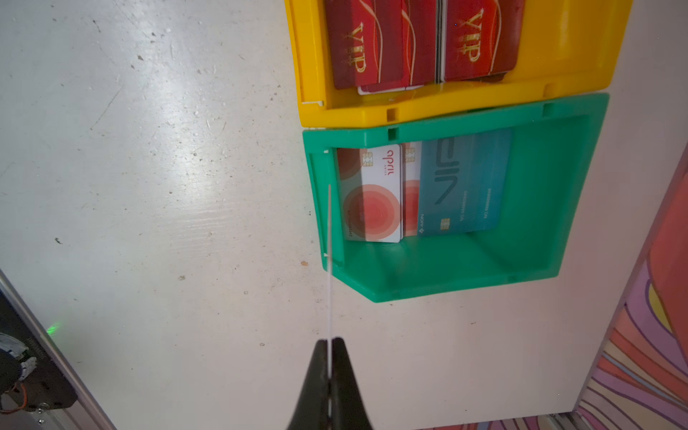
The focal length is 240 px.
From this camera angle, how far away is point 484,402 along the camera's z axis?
365 mm

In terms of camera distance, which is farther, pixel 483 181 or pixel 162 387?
pixel 162 387

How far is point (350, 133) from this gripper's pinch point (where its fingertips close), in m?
0.111

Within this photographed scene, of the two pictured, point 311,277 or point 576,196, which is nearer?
point 576,196

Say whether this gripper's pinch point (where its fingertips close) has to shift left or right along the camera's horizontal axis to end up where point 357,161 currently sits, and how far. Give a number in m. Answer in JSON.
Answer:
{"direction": "right", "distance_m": 0.024}

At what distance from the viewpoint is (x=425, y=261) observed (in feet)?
0.670

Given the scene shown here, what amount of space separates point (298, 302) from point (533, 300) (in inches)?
11.26

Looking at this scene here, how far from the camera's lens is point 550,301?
296 millimetres

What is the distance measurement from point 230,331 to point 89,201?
194 mm

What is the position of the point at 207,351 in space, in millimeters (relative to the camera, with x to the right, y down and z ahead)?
(-156, 163, 307)

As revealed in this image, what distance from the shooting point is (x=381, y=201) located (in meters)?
0.218

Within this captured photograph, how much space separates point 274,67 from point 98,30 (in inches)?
5.21

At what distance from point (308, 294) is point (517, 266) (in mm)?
200

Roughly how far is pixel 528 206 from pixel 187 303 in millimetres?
348

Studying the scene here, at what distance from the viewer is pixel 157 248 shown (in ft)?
0.827

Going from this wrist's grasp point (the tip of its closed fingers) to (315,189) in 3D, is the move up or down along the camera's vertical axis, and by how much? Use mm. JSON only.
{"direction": "up", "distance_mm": 70}

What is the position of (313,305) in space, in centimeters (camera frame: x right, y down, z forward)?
(-2.0, 10.1, 28.6)

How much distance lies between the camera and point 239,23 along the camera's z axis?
0.184 m

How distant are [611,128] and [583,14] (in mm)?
148

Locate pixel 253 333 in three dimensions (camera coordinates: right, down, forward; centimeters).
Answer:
(-9.5, 13.8, 29.8)

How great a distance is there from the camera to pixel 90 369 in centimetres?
31.4

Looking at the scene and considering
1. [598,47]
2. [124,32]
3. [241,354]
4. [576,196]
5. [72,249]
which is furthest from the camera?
[241,354]

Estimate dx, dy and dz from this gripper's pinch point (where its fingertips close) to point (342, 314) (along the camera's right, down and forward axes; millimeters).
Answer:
(16, 63, 197)

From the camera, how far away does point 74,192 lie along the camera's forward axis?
22.7cm

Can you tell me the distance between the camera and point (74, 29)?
0.182 m

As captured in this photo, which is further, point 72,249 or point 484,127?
point 72,249

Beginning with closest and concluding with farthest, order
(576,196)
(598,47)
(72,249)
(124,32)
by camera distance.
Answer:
1. (598,47)
2. (576,196)
3. (124,32)
4. (72,249)
